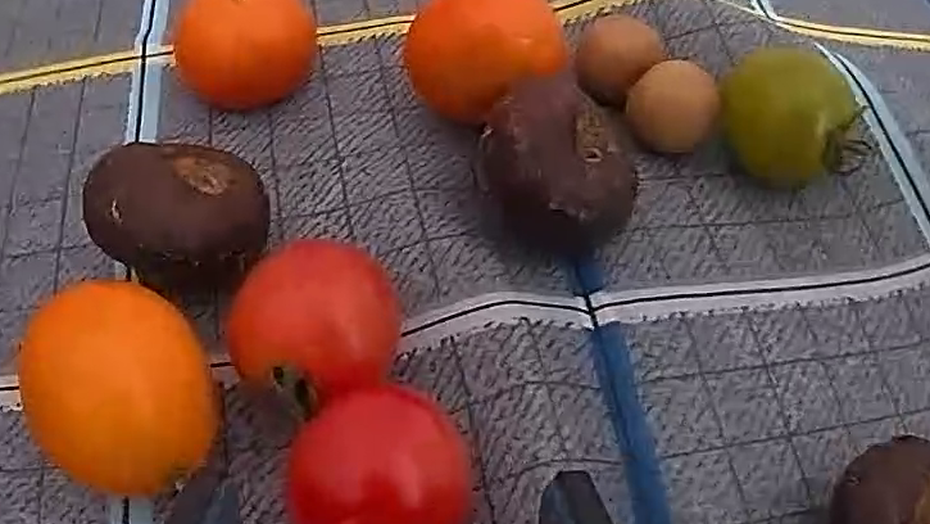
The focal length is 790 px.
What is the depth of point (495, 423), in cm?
15.3
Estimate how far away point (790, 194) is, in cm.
19.3
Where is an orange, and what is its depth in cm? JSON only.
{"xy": [117, 388], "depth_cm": 12.5}
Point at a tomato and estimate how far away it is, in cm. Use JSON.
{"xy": [381, 469], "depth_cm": 12.1}
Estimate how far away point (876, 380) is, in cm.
15.8
